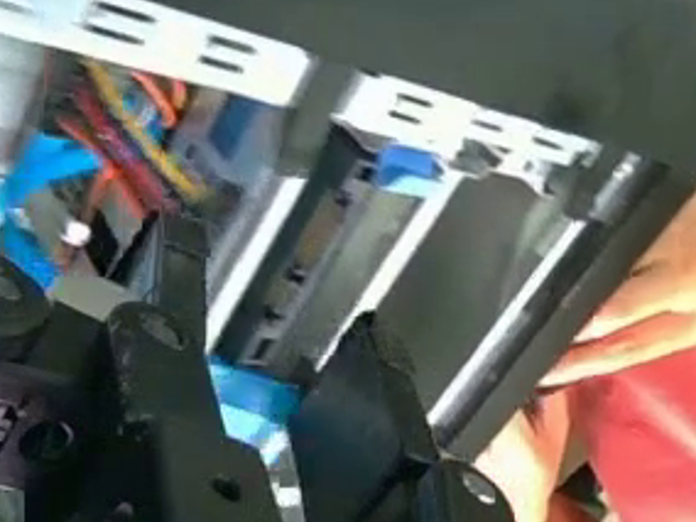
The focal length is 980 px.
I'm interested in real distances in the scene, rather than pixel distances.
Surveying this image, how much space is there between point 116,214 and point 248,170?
65mm

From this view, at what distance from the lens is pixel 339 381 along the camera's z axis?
157 mm

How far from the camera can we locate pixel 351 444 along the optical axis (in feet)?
0.47

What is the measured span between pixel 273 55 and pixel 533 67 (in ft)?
0.20

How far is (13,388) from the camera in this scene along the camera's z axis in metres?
0.10

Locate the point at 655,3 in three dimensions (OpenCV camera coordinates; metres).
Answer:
(0.063, -0.053, 0.220)

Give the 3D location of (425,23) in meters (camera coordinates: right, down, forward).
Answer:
(0.014, -0.044, 0.191)

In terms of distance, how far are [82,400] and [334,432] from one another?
5.1cm

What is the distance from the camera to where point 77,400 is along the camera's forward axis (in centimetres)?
10.9

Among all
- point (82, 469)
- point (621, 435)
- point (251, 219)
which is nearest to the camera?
point (82, 469)

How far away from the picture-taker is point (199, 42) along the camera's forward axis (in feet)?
0.56

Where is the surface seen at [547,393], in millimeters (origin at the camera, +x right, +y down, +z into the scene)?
(115, 78, 585)

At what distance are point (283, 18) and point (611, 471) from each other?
2.366 ft

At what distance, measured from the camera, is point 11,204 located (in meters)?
0.29

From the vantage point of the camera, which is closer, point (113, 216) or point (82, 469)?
point (82, 469)

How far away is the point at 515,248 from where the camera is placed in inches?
12.01

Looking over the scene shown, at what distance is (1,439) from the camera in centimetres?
10.5

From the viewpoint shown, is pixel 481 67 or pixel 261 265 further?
pixel 261 265

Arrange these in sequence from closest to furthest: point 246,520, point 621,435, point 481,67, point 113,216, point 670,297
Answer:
point 246,520 → point 481,67 → point 113,216 → point 670,297 → point 621,435

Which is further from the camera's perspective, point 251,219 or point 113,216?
point 113,216

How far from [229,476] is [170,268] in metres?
0.05

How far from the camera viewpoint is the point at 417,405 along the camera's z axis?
0.15 meters

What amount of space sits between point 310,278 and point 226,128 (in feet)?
0.15
